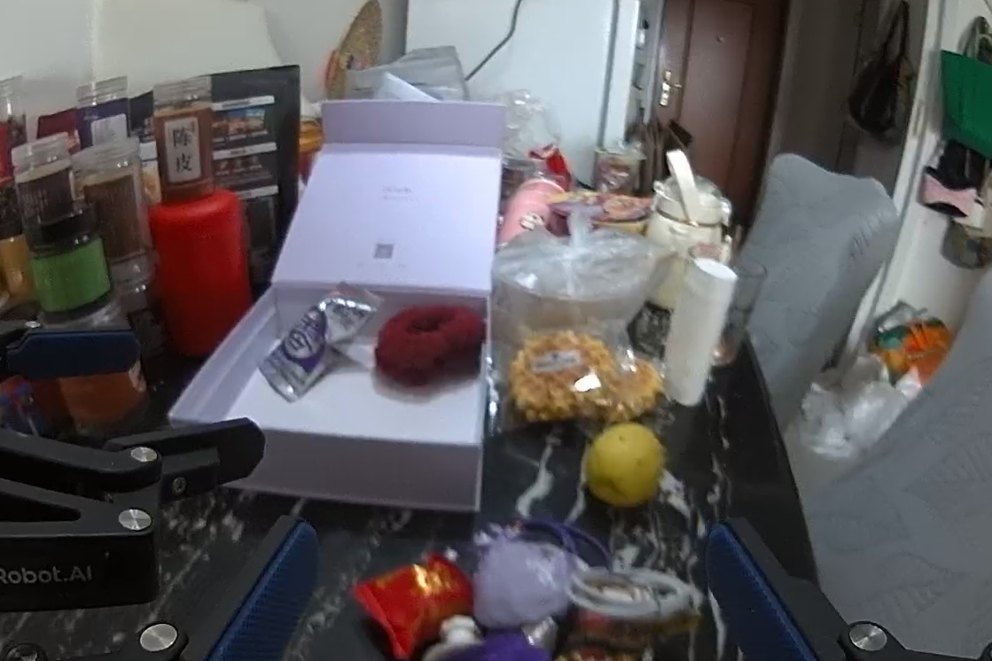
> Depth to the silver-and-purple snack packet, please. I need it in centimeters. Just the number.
46.8
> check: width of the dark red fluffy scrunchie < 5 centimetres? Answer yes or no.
no
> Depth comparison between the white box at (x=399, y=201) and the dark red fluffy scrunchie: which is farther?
white box
